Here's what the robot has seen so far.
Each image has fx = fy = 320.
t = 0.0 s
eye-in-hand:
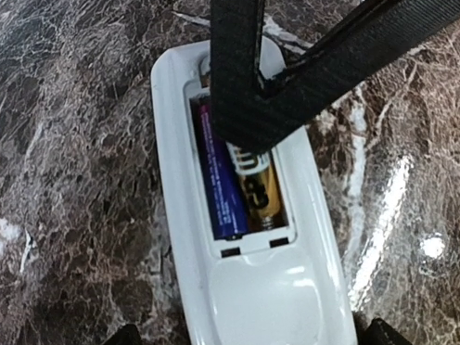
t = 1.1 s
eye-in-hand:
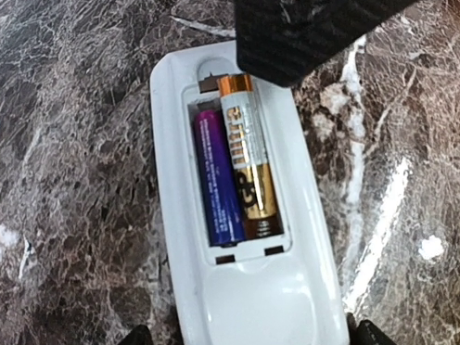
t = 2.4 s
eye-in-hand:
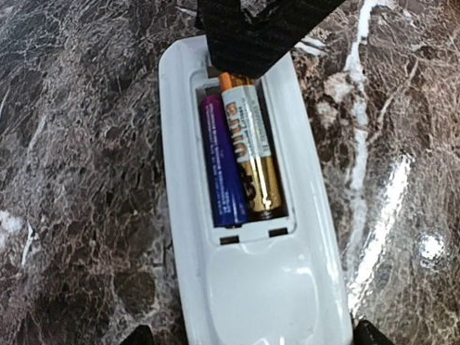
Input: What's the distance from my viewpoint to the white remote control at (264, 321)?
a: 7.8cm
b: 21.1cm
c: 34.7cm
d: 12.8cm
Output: a
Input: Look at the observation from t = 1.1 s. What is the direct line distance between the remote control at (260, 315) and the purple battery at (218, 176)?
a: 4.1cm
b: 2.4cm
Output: a
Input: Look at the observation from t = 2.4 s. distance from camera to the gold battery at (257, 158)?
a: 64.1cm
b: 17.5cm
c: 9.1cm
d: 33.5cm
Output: c
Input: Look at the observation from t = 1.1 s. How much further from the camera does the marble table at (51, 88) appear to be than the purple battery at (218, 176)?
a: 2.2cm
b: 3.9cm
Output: b
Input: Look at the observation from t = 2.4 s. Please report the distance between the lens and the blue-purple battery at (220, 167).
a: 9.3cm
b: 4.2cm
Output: a
